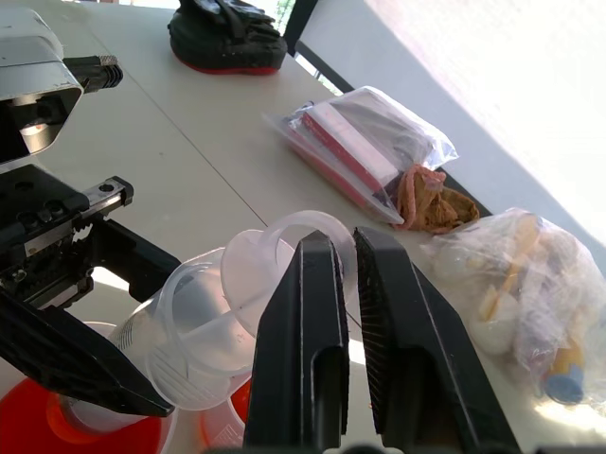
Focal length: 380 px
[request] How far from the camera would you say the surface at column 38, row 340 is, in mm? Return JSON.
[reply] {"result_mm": 119}
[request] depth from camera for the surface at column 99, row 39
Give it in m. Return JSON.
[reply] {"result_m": 0.598}
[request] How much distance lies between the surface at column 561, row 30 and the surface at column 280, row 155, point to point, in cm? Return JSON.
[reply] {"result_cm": 58.6}
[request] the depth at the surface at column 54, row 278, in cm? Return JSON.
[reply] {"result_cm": 15.2}
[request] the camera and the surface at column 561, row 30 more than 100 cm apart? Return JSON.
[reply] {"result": false}
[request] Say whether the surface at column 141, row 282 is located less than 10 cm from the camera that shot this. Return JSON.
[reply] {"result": false}
